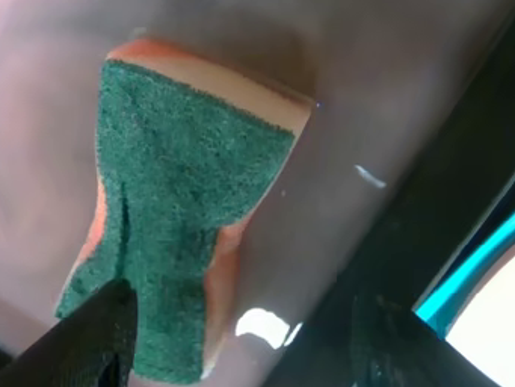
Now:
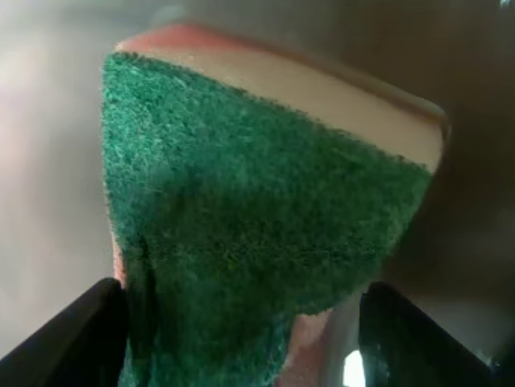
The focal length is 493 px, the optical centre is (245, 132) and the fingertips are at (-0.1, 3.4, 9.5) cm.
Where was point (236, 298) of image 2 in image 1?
[181, 210]
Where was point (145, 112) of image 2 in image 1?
[127, 97]
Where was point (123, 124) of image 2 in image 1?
[112, 104]
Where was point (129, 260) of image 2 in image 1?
[110, 193]
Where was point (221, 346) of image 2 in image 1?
[172, 241]
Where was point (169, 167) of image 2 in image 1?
[141, 131]
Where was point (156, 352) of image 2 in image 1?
[128, 251]
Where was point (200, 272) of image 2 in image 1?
[159, 195]
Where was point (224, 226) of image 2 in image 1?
[175, 166]
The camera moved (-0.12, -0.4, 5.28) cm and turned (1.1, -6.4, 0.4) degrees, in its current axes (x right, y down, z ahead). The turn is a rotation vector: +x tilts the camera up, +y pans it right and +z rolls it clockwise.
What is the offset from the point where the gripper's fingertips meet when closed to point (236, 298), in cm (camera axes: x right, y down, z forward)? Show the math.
In image 1: (181, 210)
Lens distortion: small
Corrected for the turn = (181, 210) rotated by (-1.1, 6.4, -0.4) degrees = (237, 219)
Shift in y = 219 - 298 = -79 px
Pixels from centre = 219 - 132 = 87 px
Depth = (focal length * move down - pixels from centre * move ahead) / shift = (493 * (-0.4) - 87 * 5.28) / (-79) = (-197.2 - 459.36) / (-79) = -656.56 / (-79) = 8.3 cm
Right of the camera = (x - centre x) * depth / focal length = (236 - 245) * 8.3 / 493 = -0.2 cm
Down from the camera = (y - centre y) * depth / focal length = (298 - 132) * 8.3 / 493 = 2.8 cm
Offset = (right, down, depth) - fingertips = (-0.2, 2.8, 8.3) - (-0.1, 3.4, 9.5) = (-0.1, -0.6, -1.2) cm
Is that point where the fingertips would close? maybe
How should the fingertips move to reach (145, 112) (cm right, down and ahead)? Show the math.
In image 1: (127, 97)
Lens distortion: small
Corrected for the turn = (127, 97) rotated by (-1.1, 6.4, -0.4) degrees = (184, 108)
Shift in x = 184 - 145 = 39 px
Pixels from centre = 184 - 245 = -61 px
Depth = (focal length * move right - pixels from centre * move ahead) / shift = (493 * (-0.12) - (-61) * 5.28) / 39 = (-59.16 - (-322.08)) / 39 = 262.92 / 39 = 6.7 cm
Right of the camera = (x - centre x) * depth / focal length = (145 - 245) * 6.7 / 493 = -1.4 cm
Down from the camera = (y - centre y) * depth / focal length = (112 - 132) * 6.7 / 493 = -0.3 cm
Offset = (right, down, depth) - fingertips = (-1.4, -0.3, 6.7) - (-0.1, 3.4, 9.5) = (-1.3, -3.7, -2.8) cm
Is that point where the fingertips would close? no
